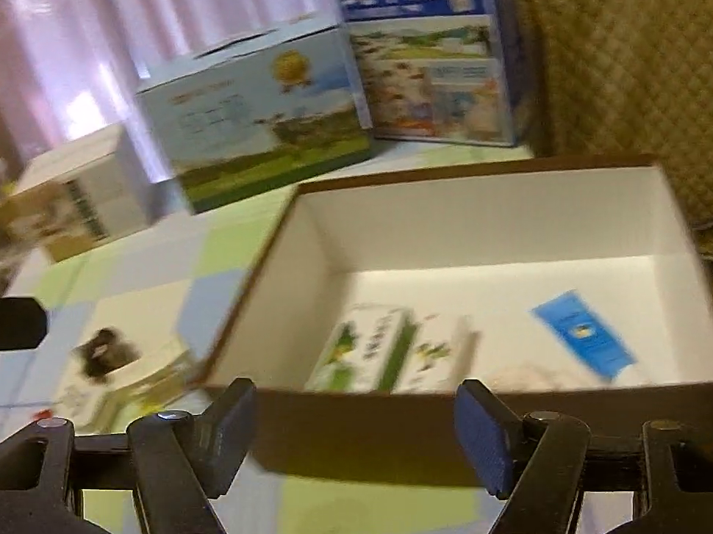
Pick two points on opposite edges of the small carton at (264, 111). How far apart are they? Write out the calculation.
True span ≈ 28.2 cm
Opposite edges: (158, 146), (357, 81)
Span in pixels = √((357 − 158)² + (146 − 81)²) = 209 px
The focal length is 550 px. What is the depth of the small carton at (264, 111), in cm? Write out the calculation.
Distance from the camera = focal length × true span / span in pixels = 550 × 28.2 / 209 = 74.2 cm
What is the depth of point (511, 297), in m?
0.510
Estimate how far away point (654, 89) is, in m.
0.743
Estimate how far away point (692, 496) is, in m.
0.061
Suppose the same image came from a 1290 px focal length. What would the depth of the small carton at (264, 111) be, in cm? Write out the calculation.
Distance from the camera = focal length × true span / span in pixels = 1290 × 28.2 / 209 = 174.1 cm
